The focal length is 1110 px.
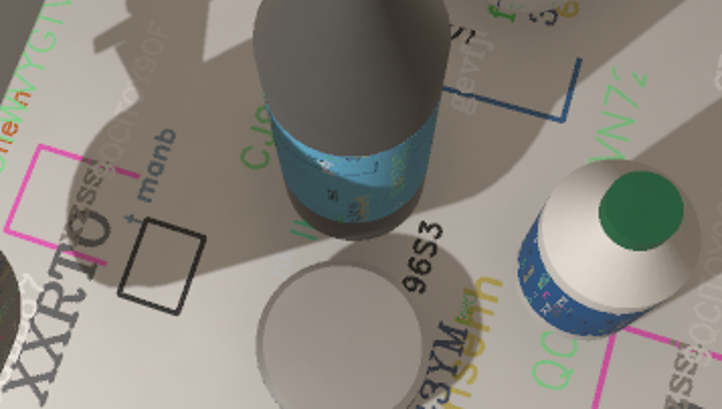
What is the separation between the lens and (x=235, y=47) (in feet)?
2.058

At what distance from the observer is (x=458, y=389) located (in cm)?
57.9

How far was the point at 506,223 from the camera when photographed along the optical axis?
1.973 ft

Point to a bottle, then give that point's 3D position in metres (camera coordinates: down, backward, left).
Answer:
(605, 250), at (0.018, -0.476, -0.100)

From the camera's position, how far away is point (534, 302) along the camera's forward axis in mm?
563

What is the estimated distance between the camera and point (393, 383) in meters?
0.545

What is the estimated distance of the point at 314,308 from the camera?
0.554m

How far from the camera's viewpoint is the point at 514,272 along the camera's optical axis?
59.1 centimetres
